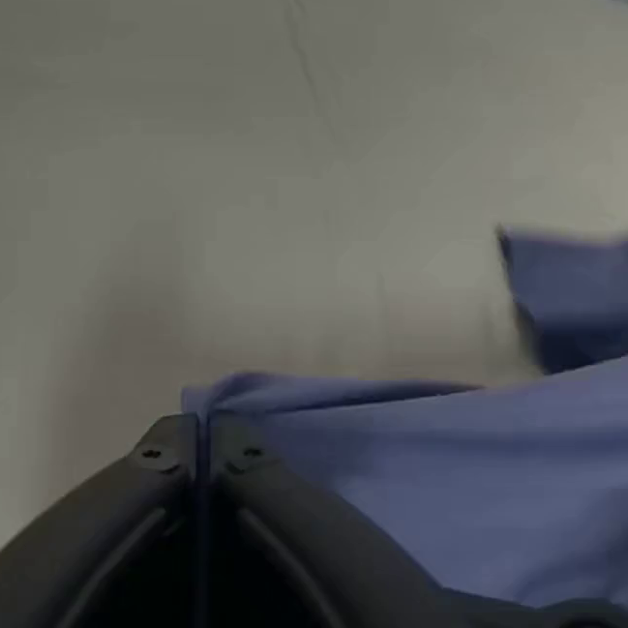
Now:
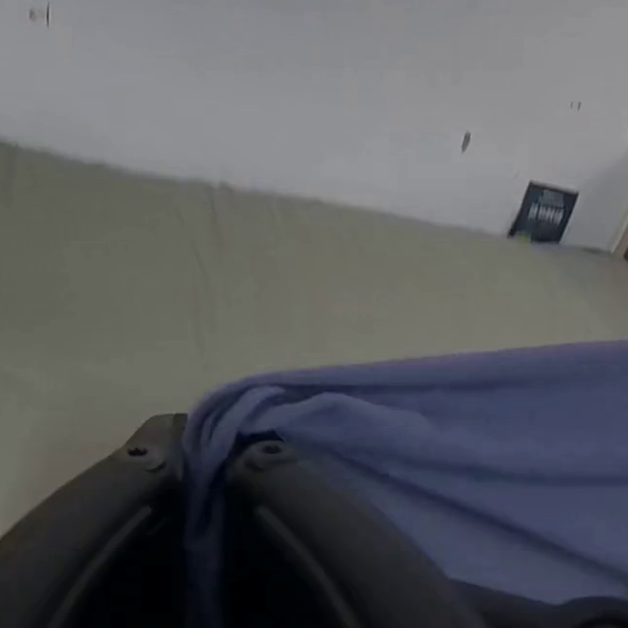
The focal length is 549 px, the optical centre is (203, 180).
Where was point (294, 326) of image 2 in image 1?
[400, 39]
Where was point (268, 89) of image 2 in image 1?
out of view
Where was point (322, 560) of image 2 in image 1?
on the gripper
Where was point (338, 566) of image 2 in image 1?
on the gripper
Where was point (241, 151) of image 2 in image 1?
out of view
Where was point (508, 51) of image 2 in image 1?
out of view
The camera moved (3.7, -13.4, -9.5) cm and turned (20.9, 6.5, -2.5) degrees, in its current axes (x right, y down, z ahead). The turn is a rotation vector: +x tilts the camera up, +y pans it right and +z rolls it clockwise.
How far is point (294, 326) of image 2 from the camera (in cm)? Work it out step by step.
Same point in image 1: (400, 39)
Lens distortion: too large to triangulate
Depth by eye ≈ 76.8 cm
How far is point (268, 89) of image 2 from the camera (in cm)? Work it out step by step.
Same point in image 1: out of view, so can't triangulate
Depth by eye ≈ 116.9 cm
